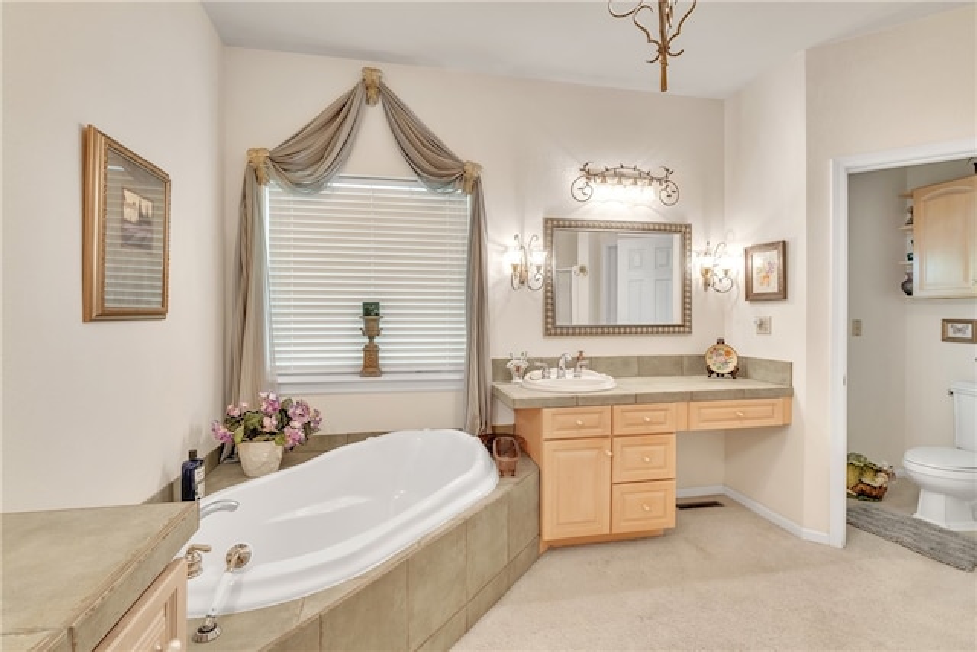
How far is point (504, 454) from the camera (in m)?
2.482
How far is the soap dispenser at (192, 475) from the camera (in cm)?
193.9
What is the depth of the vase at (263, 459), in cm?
227.9
